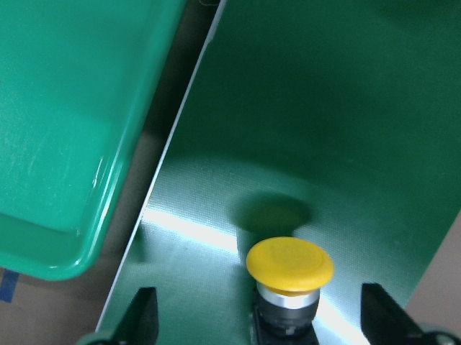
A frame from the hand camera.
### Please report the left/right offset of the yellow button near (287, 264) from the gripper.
It's 0.012 metres right.

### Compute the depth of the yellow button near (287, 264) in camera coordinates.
About 0.143 metres from the camera.

